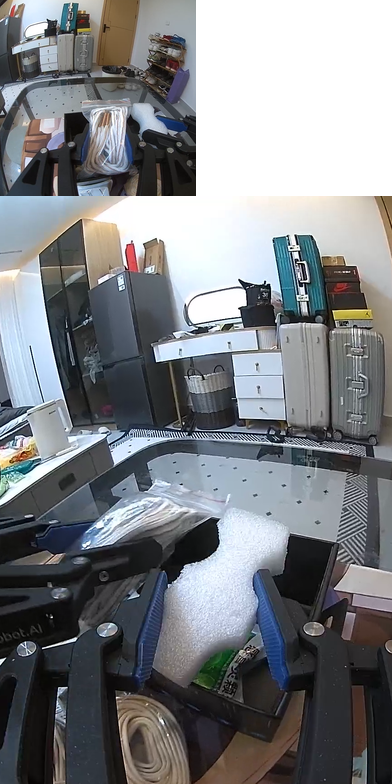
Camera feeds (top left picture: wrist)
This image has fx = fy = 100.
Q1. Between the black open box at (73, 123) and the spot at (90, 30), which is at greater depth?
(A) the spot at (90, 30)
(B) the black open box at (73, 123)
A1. A

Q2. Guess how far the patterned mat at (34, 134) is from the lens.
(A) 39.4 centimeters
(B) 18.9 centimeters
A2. B

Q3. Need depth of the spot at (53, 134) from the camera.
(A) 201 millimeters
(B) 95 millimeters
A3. A

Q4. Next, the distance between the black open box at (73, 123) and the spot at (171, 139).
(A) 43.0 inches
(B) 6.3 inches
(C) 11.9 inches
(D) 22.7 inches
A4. B

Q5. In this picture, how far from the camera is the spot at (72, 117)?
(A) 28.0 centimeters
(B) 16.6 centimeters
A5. B

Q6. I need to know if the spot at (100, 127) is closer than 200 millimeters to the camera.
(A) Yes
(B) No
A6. A

